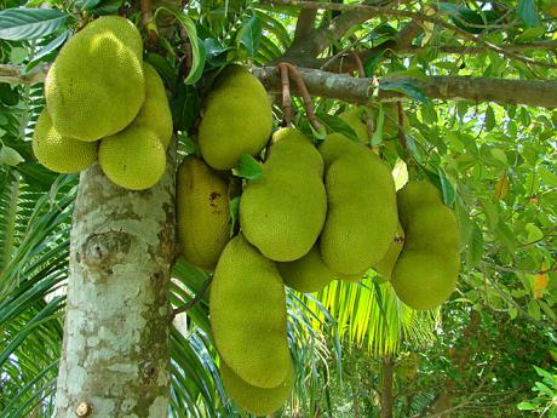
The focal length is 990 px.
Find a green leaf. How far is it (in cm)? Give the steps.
Location: (193, 43)
Endpoints: (170, 9), (200, 78)
Apparent size = √((200 - 170)² + (78 - 9)²) = 75 px
Physical size ≈ 19.9 cm
Depth = focal length × physical size / apparent size = 990 × 19.9 / 75 = 262.7 cm
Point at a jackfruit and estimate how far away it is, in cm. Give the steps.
Location: (250, 315)
Endpoints: (235, 236), (263, 387)
Apparent size = √((263 - 235)² + (387 - 236)²) = 154 px
Physical size ≈ 41.1 cm
Depth = focal length × physical size / apparent size = 990 × 41.1 / 154 = 264.2 cm
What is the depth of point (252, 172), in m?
2.693
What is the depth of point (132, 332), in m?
2.500
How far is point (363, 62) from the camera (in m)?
3.520
